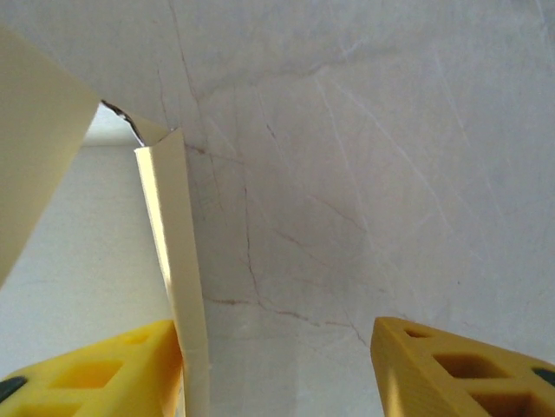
Question: Determine the distance from the spot at pixel <421, 99> to the spot at pixel <190, 252>. I need it in cm.
Answer: 8.6 centimetres

Question: Of the two, the spot at pixel <190, 252> and the spot at pixel <424, 165>, which one is farther back?
Answer: the spot at pixel <424, 165>

Question: what is distance of the spot at pixel <399, 154> to the camera
I need it in cm.
Answer: 11.3 centimetres

Question: how far away is the spot at pixel <136, 301> from the camera in this shot
I need it in cm.
Answer: 12.1 centimetres

Question: The spot at pixel <338, 388> from the spot at pixel <136, 301>, distance in cm?
Answer: 8.4 centimetres

Question: The spot at pixel <421, 99> — depth in cm?
Answer: 10.9 centimetres

Question: Can you measure the spot at pixel <424, 165> to the spot at pixel <257, 258> in cm?
Answer: 6.5 centimetres

